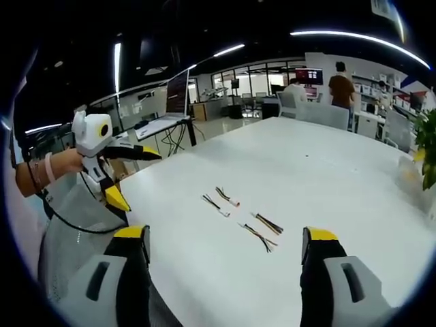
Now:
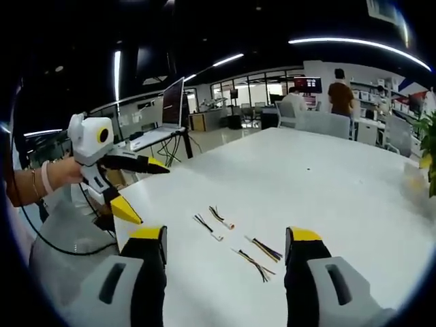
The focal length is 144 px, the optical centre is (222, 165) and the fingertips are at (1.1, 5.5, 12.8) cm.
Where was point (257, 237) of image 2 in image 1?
[260, 213]
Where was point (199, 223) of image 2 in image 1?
[207, 201]
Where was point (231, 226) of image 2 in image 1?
[236, 204]
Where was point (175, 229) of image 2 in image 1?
[184, 208]
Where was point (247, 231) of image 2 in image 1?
[252, 208]
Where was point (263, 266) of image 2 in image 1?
[267, 238]
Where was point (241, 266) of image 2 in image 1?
[246, 238]
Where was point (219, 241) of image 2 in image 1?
[226, 217]
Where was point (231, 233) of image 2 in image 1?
[237, 210]
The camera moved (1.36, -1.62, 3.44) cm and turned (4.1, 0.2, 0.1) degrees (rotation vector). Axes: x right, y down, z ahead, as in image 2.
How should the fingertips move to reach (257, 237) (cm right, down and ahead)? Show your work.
Match in image 1: (260, 213)
Lens distortion: too large to triangulate
Estimated depth: about 25.1 cm
Right of the camera: about 6.9 cm
Down from the camera: about 14.2 cm
From the fingertips = (right, down, depth) - fingertips = (6.9, 14.2, 25.1) - (1.1, 5.5, 12.8) = (5.8, 8.7, 12.3) cm
Between the fingers? no
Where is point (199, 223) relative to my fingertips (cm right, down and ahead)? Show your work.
Match in image 1: (207, 201)
Lens distortion: too large to triangulate
Estimated depth: about 31.0 cm
Right of the camera: about -5.3 cm
Down from the camera: about 13.3 cm
From the fingertips = (right, down, depth) - fingertips = (-5.3, 13.3, 31.0) - (1.1, 5.5, 12.8) = (-6.4, 7.8, 18.2) cm
Between the fingers? no
